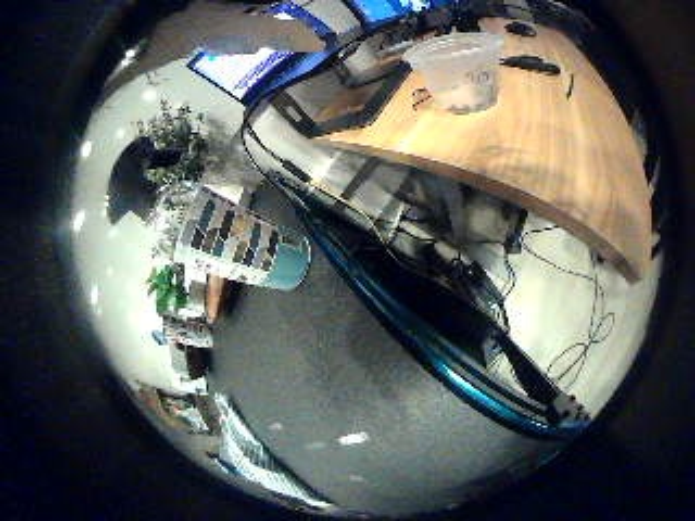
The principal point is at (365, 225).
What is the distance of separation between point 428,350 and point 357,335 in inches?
2.15

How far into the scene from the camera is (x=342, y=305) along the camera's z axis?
0.423ft

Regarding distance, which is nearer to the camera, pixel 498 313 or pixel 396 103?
pixel 396 103

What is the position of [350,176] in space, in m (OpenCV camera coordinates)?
(-0.085, -0.194, 0.719)

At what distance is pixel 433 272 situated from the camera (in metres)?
0.79

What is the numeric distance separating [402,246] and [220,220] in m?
0.93

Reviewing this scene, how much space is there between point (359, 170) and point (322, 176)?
0.18 metres

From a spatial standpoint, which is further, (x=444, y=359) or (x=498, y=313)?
(x=498, y=313)

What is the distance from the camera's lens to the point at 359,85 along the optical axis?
1.234 ft

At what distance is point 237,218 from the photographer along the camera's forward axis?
11.1 cm

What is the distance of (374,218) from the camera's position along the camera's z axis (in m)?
0.97

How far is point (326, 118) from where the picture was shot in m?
0.37

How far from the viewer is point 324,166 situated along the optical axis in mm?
642

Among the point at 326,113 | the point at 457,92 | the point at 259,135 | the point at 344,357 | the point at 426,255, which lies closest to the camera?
the point at 344,357

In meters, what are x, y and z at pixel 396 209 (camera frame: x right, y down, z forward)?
(0.170, -0.067, 1.029)

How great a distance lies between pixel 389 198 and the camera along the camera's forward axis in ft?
3.24

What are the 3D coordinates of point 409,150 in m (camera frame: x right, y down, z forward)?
(0.046, -0.079, 0.176)

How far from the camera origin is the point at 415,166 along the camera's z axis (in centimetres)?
18.9

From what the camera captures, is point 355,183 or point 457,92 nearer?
point 457,92

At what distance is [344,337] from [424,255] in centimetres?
82.7

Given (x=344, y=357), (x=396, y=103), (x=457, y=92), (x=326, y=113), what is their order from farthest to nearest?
(x=326, y=113)
(x=396, y=103)
(x=457, y=92)
(x=344, y=357)

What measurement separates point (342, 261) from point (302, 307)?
0.214 ft

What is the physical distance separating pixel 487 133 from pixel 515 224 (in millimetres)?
727
